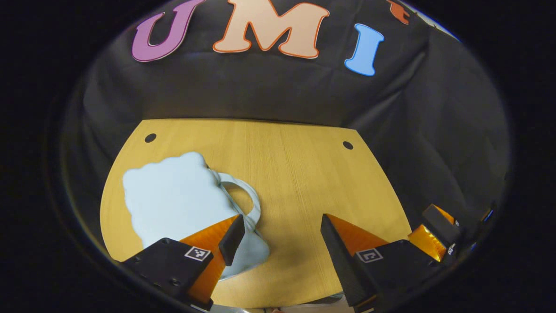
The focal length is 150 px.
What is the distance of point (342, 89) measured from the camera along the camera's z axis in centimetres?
52.5

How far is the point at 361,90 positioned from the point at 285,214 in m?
0.630

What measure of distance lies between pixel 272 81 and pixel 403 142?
0.757 meters

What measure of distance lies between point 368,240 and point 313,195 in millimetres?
337

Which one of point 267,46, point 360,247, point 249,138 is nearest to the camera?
point 360,247

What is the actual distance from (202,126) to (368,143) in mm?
894

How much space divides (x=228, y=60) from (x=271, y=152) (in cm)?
39.4

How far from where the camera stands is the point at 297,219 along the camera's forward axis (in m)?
0.352

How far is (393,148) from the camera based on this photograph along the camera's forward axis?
0.684m

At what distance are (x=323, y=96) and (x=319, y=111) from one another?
0.085m

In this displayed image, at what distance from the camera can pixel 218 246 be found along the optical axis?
0.272 ft

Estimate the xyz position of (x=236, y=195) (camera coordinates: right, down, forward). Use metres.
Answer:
(-0.110, 0.118, 0.378)

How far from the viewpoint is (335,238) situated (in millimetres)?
94

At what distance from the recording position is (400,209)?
1.186 ft

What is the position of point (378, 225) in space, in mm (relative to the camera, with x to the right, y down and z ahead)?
(284, 225, 316)

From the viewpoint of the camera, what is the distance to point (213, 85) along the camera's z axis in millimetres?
456

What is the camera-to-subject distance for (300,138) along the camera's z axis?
1.929 ft

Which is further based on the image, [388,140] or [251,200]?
[388,140]

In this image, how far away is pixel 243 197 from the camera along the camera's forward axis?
14.92 inches

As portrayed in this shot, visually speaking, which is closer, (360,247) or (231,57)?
(360,247)

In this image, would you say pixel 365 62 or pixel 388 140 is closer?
pixel 365 62

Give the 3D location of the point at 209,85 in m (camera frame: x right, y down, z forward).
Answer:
(-0.252, -0.289, 0.452)

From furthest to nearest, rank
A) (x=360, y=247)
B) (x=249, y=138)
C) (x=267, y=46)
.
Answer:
1. (x=249, y=138)
2. (x=267, y=46)
3. (x=360, y=247)
